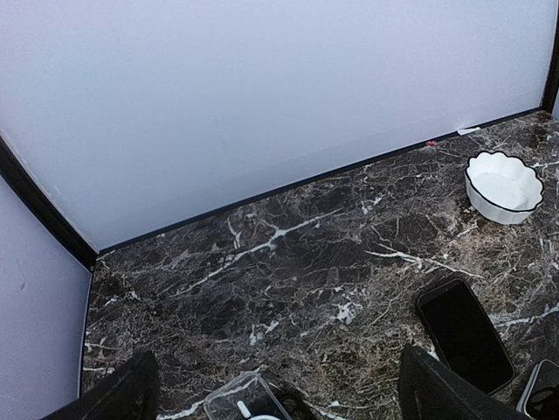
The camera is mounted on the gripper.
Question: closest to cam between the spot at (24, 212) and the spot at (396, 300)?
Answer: The spot at (396, 300)

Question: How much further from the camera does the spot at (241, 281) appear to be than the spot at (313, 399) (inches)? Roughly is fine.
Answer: 5 inches

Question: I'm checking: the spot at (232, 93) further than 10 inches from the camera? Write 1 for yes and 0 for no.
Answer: 1

